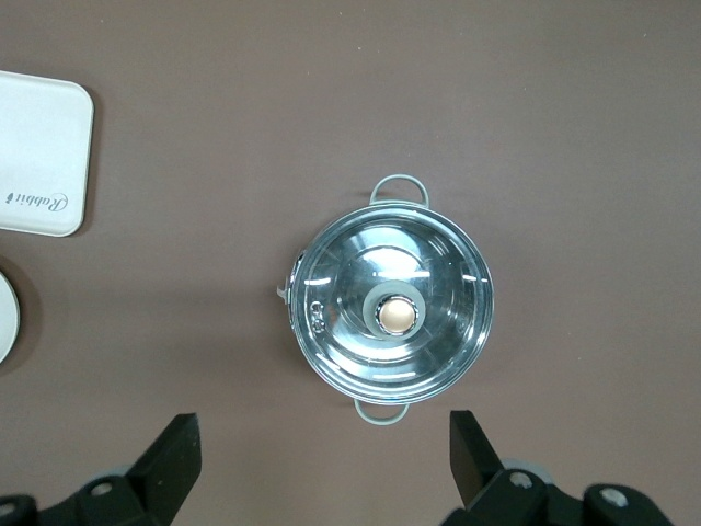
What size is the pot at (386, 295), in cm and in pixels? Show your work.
Physical size ≈ 24.4 cm
Edges: (316, 370), (468, 237)
Apparent size = √((468 − 316)² + (370 − 237)²) = 202 px
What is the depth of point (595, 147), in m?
0.623
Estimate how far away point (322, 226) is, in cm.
62.6
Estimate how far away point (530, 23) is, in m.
0.607
